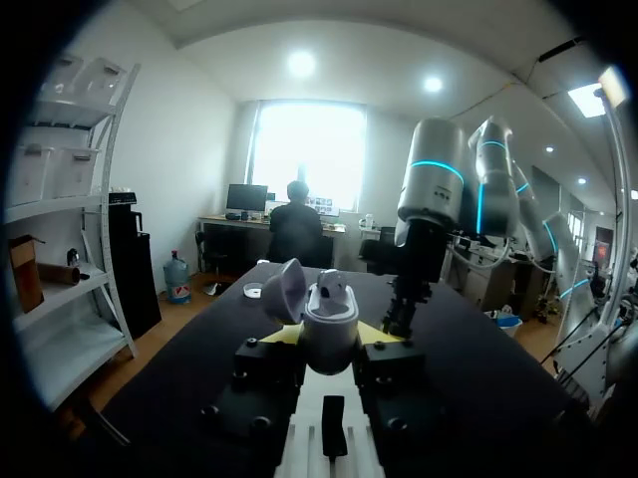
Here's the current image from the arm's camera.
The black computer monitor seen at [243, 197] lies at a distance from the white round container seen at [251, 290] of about 236.2 cm.
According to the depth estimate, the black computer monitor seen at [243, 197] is 254.3 cm from the camera.
